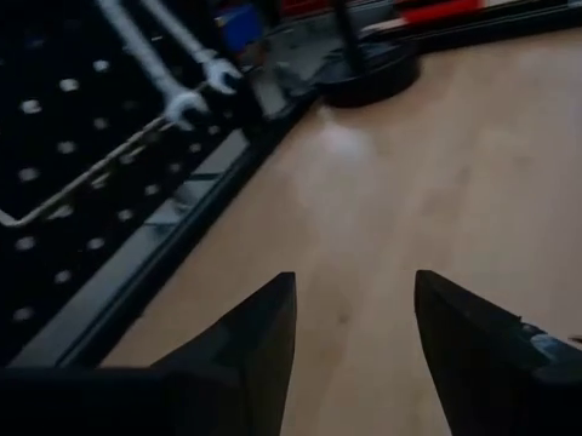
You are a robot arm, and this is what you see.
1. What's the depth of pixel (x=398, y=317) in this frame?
About 0.223 meters.
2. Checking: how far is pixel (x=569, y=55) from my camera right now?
Approximately 0.378 meters.
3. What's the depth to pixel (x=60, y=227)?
I'd estimate 0.284 meters.
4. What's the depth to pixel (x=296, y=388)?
It's roughly 0.214 meters from the lens.
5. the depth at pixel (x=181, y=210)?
It's 0.374 meters away.
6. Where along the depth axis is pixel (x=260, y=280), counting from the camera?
Looks like 0.293 meters.
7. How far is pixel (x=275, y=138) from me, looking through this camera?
0.464 meters from the camera.
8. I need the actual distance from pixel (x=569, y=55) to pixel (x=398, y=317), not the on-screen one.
About 0.350 meters.
